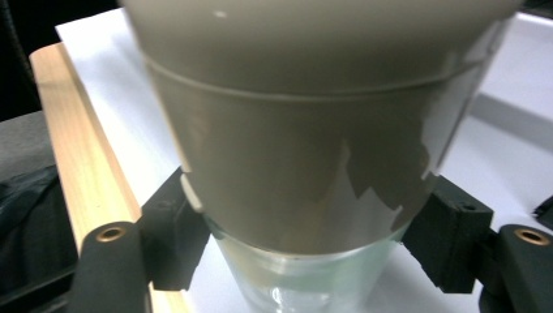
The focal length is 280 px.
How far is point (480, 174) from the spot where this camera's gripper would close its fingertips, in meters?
0.164

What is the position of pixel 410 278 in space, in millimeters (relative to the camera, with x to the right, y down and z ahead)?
(74, 68, 156)

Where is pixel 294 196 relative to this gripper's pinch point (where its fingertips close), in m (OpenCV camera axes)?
(-0.005, 0.002, -0.054)

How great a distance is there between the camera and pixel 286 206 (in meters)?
0.060

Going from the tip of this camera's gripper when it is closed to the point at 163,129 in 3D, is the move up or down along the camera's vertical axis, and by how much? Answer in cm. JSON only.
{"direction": "up", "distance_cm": 3.1}

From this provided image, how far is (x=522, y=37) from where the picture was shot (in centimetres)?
33.1

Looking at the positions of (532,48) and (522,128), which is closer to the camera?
(522,128)

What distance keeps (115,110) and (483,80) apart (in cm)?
37.0

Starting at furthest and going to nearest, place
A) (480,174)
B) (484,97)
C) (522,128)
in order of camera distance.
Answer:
(484,97)
(522,128)
(480,174)

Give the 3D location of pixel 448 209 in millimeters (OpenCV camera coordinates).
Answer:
(44, 14, 72)

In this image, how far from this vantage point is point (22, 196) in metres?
0.325

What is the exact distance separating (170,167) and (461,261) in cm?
20.4

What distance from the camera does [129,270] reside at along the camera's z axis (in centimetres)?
5.3

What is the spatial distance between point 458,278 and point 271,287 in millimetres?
51

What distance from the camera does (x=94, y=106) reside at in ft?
0.976

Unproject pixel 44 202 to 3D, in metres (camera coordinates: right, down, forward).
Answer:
(-0.262, 0.053, 0.319)

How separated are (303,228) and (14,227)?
37.2 centimetres

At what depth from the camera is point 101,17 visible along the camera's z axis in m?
0.473

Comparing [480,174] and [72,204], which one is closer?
[480,174]

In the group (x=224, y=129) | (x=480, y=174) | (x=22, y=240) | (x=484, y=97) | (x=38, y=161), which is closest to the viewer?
(x=224, y=129)

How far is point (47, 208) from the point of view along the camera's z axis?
0.316 metres

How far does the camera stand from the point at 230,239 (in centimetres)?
7.6

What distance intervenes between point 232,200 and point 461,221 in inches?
2.21

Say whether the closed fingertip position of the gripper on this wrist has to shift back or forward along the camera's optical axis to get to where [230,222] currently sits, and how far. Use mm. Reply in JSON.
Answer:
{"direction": "back", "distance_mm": 42}

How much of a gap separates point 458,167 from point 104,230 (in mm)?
225

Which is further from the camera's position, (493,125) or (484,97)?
(484,97)

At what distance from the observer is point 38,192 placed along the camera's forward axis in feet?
1.069
